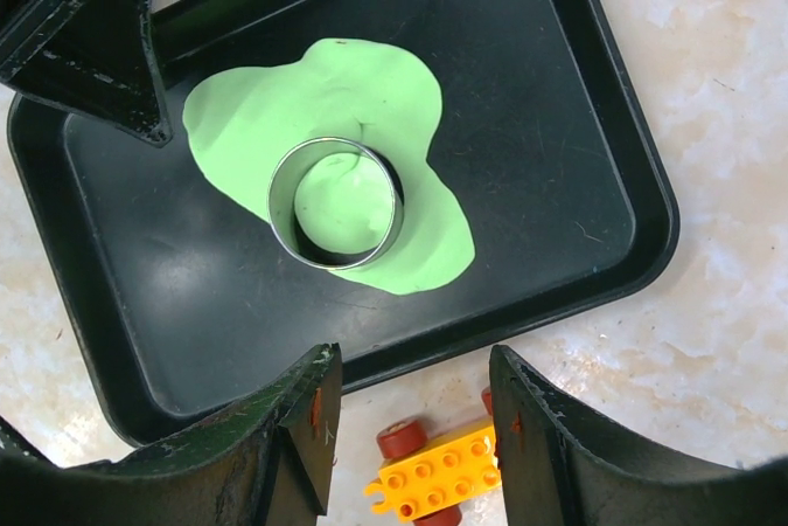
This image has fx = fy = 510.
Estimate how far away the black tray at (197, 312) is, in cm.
28.8
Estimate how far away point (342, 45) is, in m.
0.294
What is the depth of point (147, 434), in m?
0.302
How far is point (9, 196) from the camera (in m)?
0.330
